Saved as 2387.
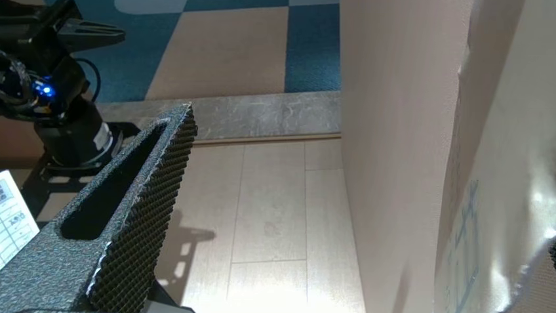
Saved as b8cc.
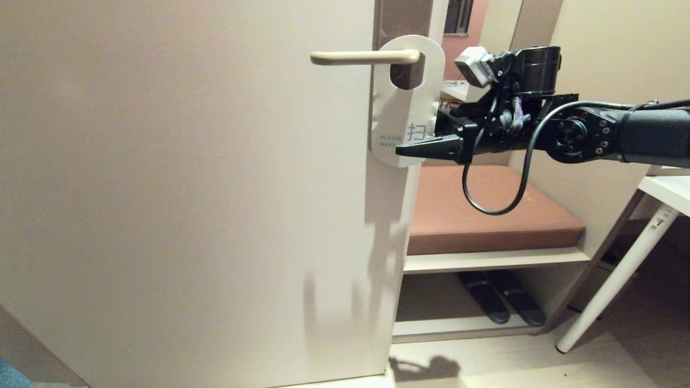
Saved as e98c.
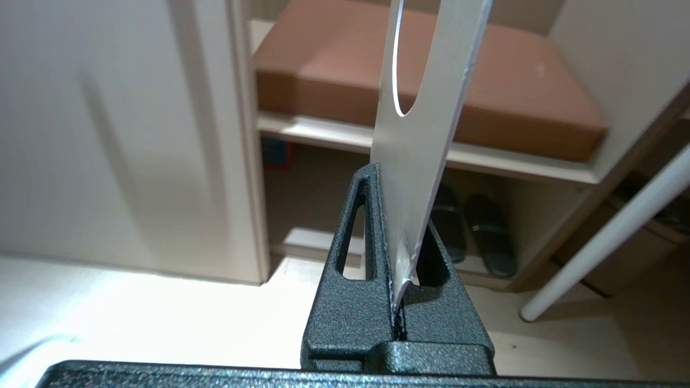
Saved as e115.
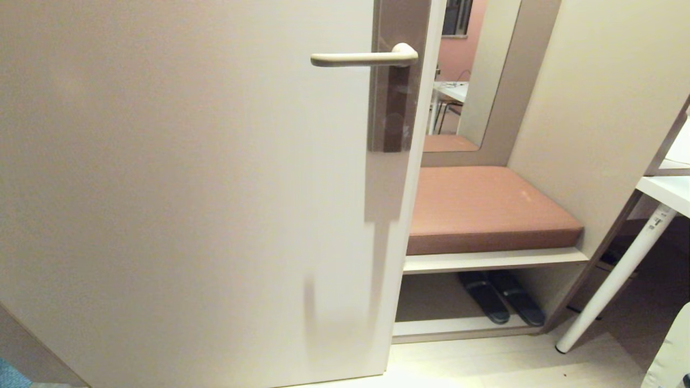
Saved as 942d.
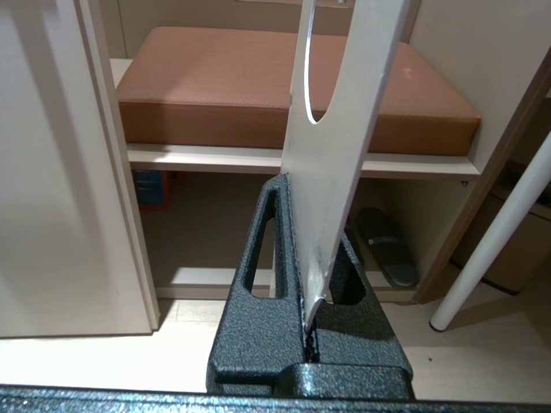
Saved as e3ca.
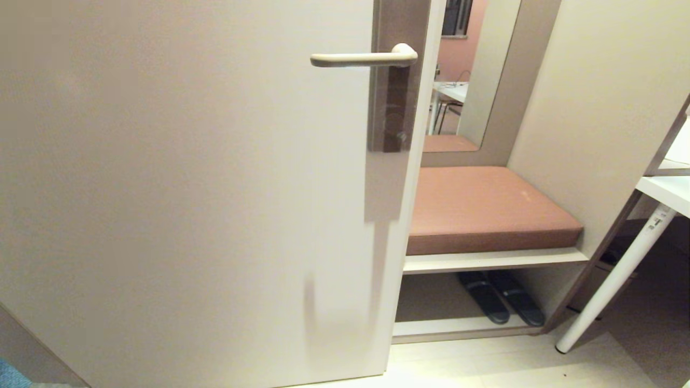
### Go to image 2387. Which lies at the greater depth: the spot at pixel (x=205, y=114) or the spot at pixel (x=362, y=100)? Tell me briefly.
the spot at pixel (x=205, y=114)

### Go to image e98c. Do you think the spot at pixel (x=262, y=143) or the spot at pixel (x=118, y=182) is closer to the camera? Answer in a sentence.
The spot at pixel (x=118, y=182) is closer to the camera.

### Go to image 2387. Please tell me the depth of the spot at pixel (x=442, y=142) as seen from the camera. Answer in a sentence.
The depth is 31.1 cm.

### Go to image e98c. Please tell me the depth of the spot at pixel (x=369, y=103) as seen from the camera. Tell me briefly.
Maybe 66.5 cm.

